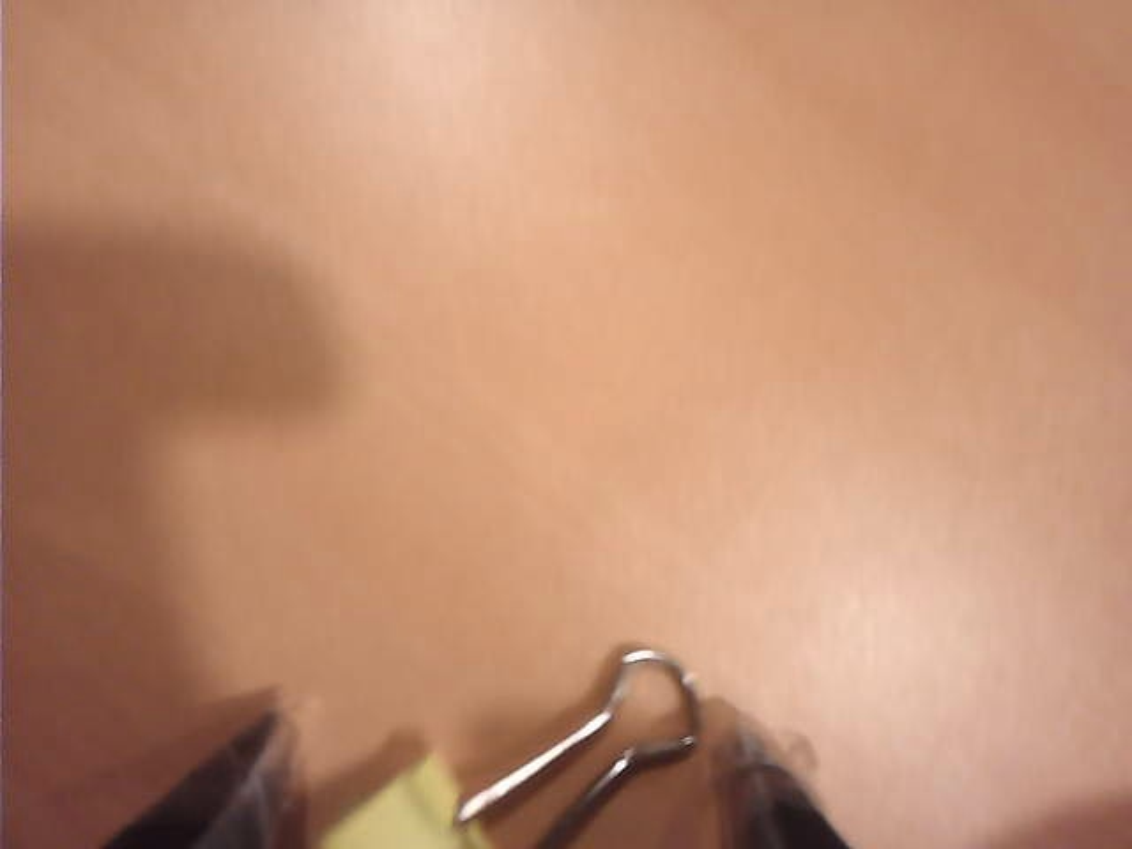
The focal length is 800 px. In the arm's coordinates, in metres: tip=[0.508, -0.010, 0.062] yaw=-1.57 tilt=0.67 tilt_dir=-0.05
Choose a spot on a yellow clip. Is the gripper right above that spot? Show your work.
Yellow clip: at (409, 818)
Spot straight below the gripper: (506, 730)
Error right in the picture ≈ -0.011 m
Error up in the picture ≈ -0.010 m
Picture right, in the arm's axes = (cos(yaw), sin(yaw)) = (cos(-1.57), sin(-1.57)) = (0.001, -1.000)
Picture up, in the arm's axes = (-sin(yaw), cos(yaw)) = (1.000, 0.001)
Move = error right * picture right + error up * picture up = -0.011 * (0.001, -1.000) + (-0.010) * (1.000, 0.001) = (-0.010, 0.011) m
New position = tip + move = (0.508, -0.010) + (-0.010, 0.011) = (0.498, 0.001) m
Distance to move = sqrt((-0.010)^2 + 0.011^2) = 0.015 m
Lined up (within 0.02 m)? 0.015 < 0.02, so yes
